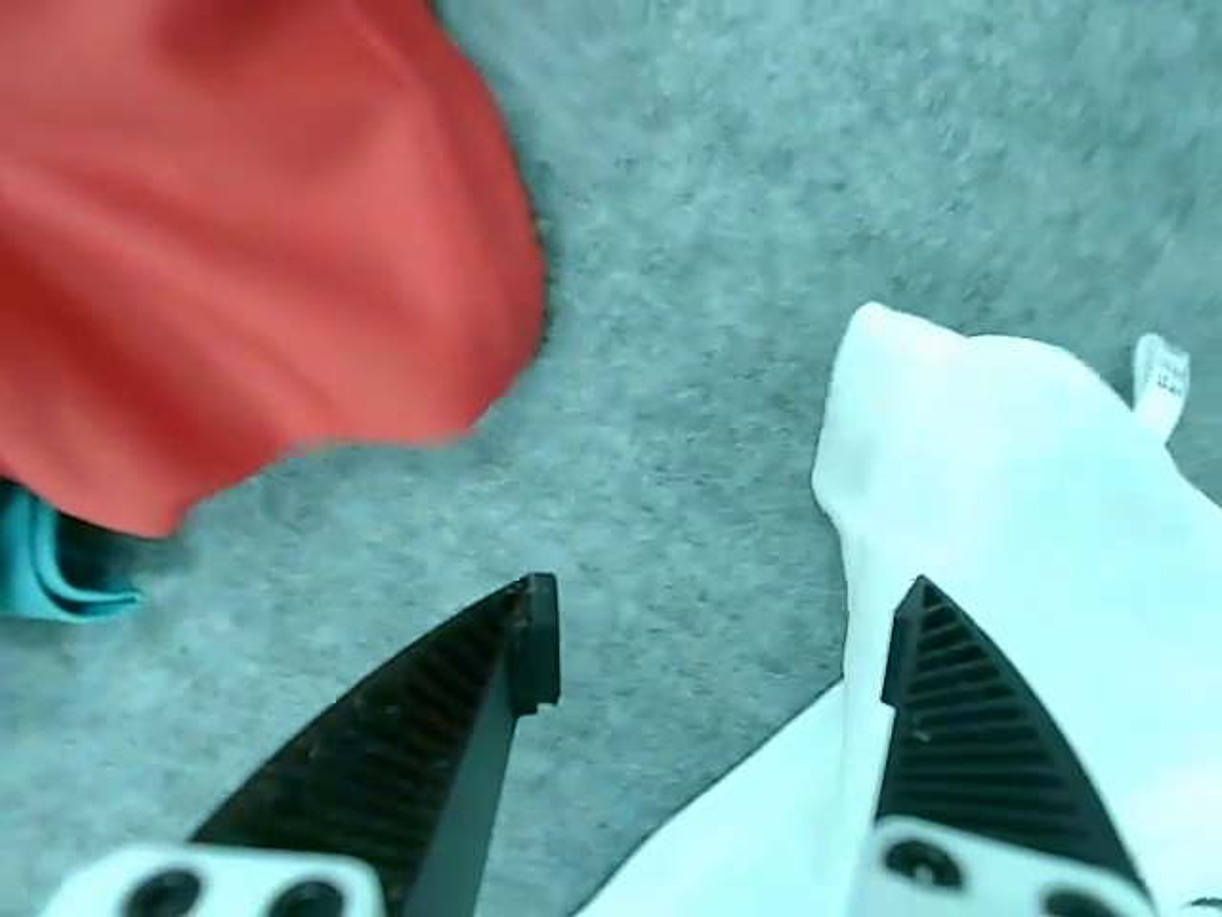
the small white tag at (1159, 363) width ... 0.4in
the small white tag at (1159, 363) size along longest axis ... 0.8in
